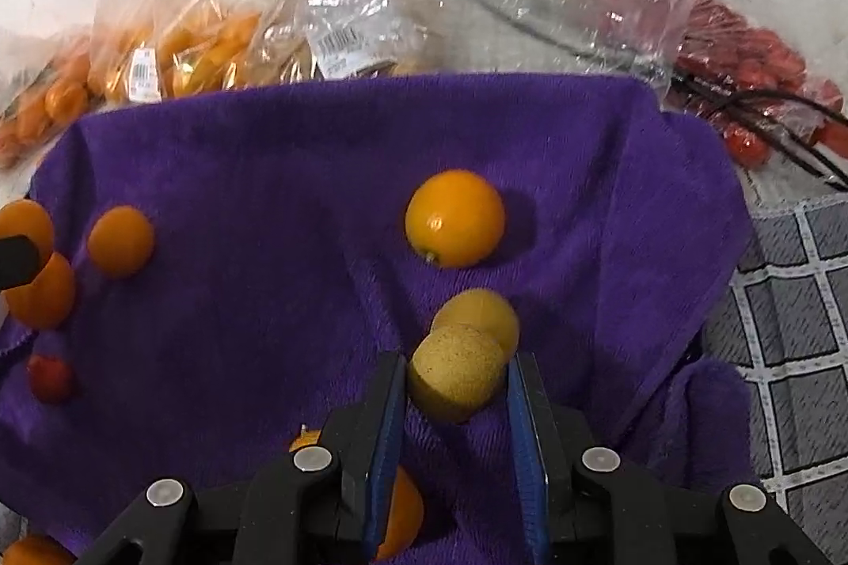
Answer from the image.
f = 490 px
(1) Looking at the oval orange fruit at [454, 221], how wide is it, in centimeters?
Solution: About 3.3 centimeters.
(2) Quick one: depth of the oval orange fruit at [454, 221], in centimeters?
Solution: About 16.0 centimeters.
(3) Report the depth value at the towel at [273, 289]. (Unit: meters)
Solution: About 0.180 meters.
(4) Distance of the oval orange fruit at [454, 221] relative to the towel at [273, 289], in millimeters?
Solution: About 77 millimeters.
